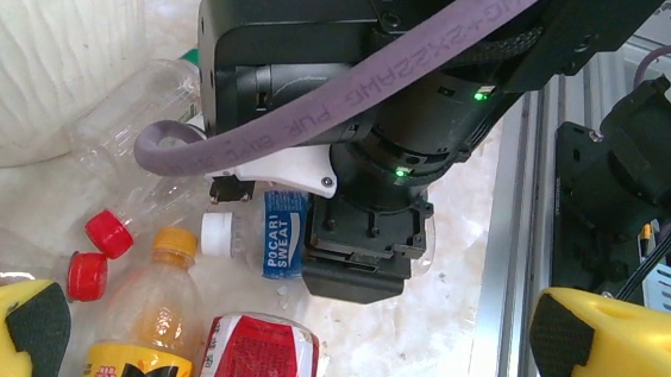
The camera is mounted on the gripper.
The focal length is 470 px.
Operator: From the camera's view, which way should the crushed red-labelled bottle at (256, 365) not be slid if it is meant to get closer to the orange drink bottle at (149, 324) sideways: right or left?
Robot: Right.
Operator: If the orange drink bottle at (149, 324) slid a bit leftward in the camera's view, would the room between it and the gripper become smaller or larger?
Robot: Larger.
